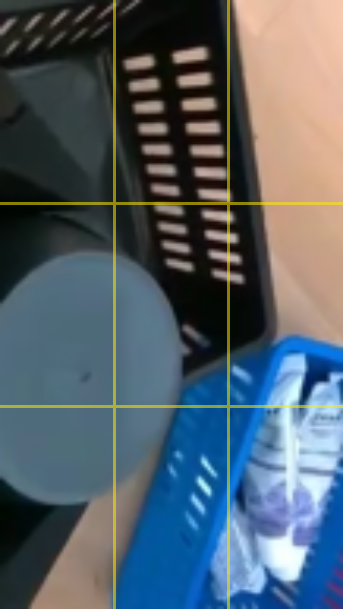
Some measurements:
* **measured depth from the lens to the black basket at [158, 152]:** 8 inches.
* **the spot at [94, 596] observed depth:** 10 inches.
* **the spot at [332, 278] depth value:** 11 inches.
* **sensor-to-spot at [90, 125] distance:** 8 inches.
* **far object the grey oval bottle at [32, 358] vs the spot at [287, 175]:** The spot at [287, 175].
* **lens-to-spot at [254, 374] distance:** 8 inches.
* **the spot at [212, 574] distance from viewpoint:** 11 inches.
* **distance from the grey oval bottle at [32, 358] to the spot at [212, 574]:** 9 inches.
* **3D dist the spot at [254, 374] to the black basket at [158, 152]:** 3 inches.
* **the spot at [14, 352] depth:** 3 inches.
